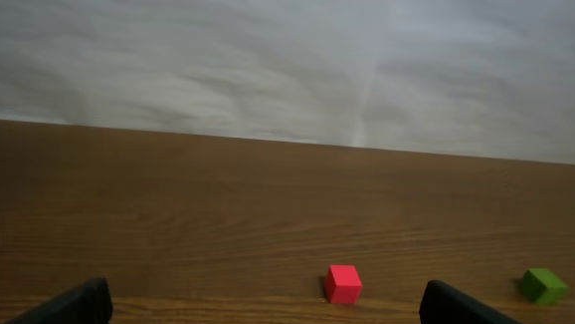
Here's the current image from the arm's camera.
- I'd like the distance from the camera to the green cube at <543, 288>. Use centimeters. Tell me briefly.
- In this image, the depth of the green cube at <543, 288> is roughly 33.8 cm.
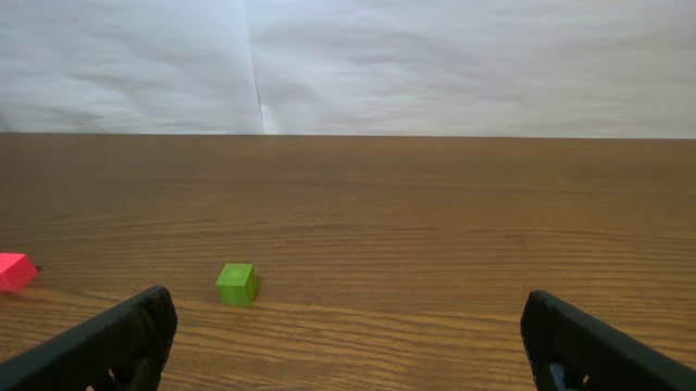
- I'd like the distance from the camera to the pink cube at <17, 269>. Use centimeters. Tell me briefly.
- In this image, the depth of the pink cube at <17, 269> is roughly 34.6 cm.
